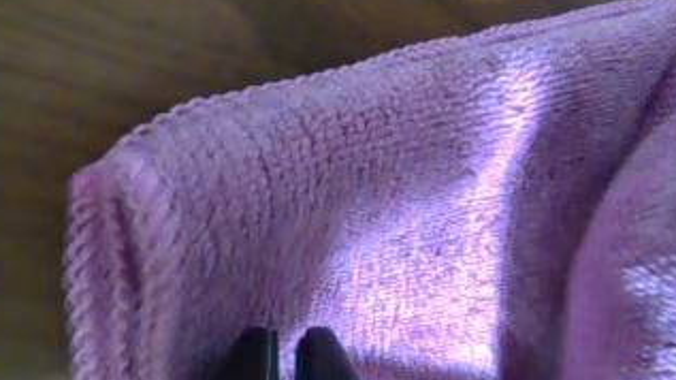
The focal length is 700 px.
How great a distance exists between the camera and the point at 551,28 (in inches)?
4.82

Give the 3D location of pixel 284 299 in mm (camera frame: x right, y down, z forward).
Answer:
(-8, 15, 101)

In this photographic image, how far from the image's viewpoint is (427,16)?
12.0 centimetres

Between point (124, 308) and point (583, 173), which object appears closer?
point (124, 308)

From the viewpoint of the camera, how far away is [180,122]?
9.2 centimetres

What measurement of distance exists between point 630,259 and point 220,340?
0.06 meters

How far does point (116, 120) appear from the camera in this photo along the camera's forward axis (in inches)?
3.56

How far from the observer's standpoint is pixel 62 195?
89 mm

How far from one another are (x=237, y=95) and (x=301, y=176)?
0.050 feet

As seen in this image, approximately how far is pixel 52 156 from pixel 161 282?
0.071 feet

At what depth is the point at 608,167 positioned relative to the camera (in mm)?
126

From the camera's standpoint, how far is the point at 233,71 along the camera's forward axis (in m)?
0.10

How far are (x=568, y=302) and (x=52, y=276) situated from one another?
8.7 centimetres

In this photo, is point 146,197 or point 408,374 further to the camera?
point 408,374

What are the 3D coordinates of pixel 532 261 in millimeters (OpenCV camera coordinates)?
(34, 12, 128)

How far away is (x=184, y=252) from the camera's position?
0.09 meters

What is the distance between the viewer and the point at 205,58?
0.10 m

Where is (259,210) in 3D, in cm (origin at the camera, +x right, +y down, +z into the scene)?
(-1.1, 0.3, 9.2)

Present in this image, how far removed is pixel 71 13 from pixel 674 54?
0.10m

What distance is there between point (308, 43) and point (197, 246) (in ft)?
0.12
